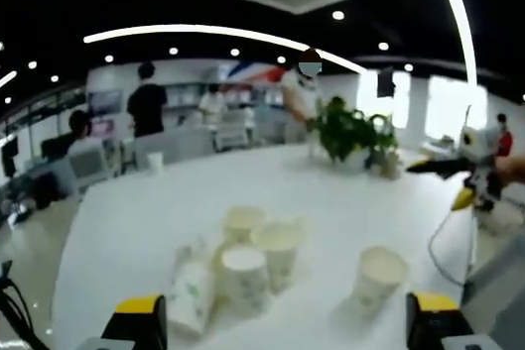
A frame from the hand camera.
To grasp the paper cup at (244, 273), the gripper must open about 2in.
